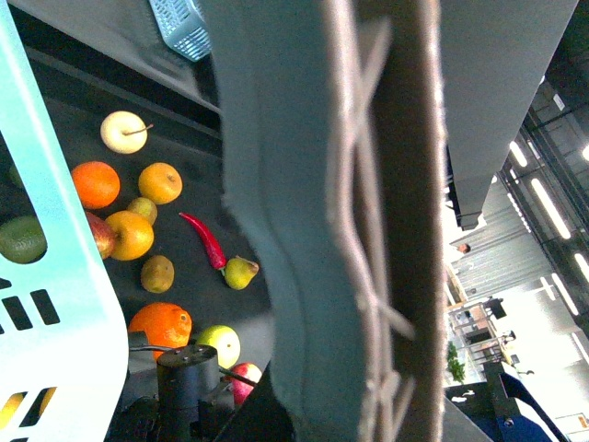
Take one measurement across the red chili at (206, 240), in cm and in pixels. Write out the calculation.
Actual size ≈ 13.8 cm
Opposite edges: (189, 213), (223, 267)
Size in pixels = √((223 − 189)² + (267 − 213)²) = 64 px
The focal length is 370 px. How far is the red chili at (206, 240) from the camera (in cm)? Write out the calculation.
Depth = focal length × actual size / size in pixels = 370 × 13.8 / 64 = 79.8 cm
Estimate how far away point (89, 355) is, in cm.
21.7
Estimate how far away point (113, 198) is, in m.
0.593
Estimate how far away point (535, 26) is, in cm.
28.3
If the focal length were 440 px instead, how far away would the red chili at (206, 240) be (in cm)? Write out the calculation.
Depth = focal length × actual size / size in pixels = 440 × 13.8 / 64 = 94.9 cm
